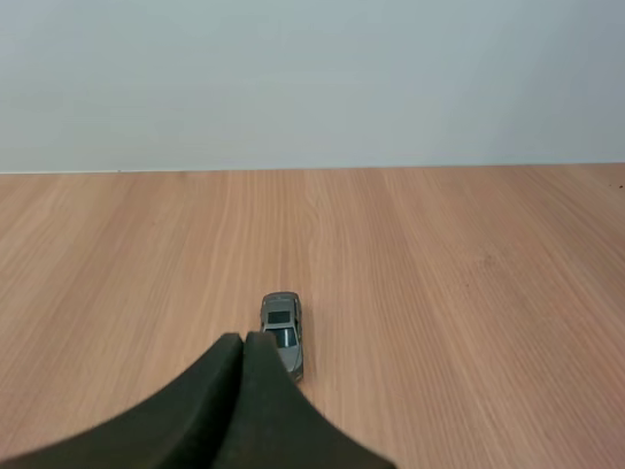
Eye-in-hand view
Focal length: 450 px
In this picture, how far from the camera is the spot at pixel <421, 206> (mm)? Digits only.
425
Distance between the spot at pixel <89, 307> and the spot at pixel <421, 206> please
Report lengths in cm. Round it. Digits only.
30
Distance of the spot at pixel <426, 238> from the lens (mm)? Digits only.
383
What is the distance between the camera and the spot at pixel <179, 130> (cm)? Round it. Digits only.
45
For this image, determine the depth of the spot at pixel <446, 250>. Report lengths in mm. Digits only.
370
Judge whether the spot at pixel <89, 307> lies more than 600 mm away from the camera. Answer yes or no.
No.
